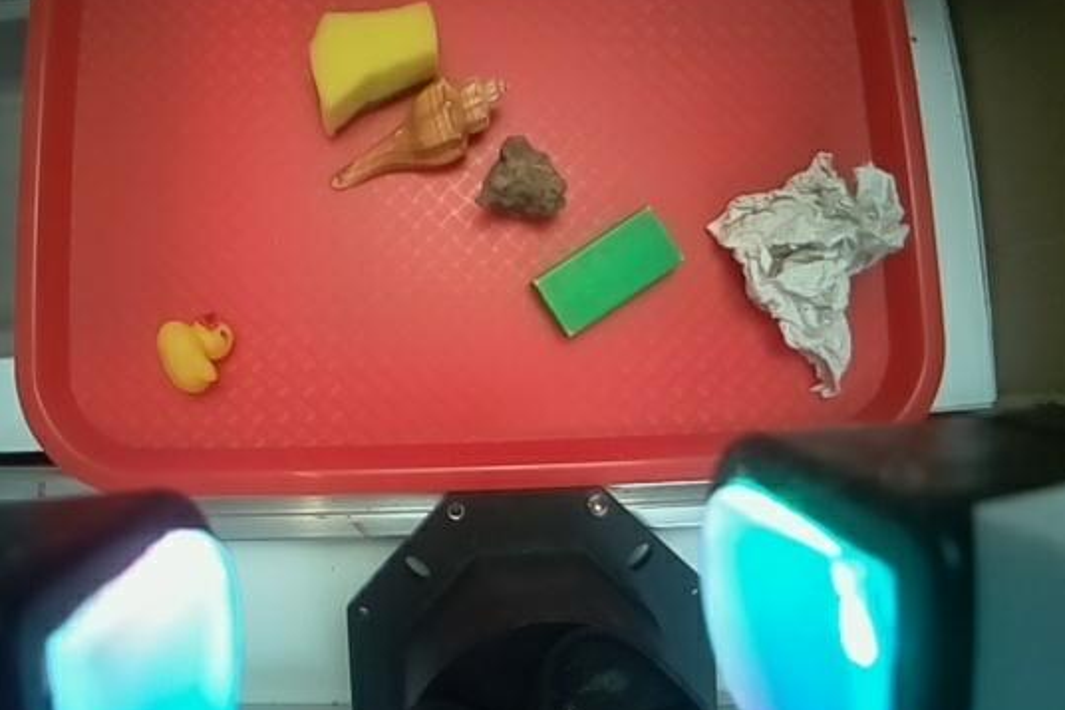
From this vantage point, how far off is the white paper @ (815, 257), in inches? 10.7 in.
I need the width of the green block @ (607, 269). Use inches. 1.2 in.
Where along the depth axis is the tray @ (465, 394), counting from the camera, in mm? 288 mm.
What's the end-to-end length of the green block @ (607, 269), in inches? 2.4 in.
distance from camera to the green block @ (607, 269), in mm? 280 mm.
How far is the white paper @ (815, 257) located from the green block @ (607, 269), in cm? 8.7 cm.
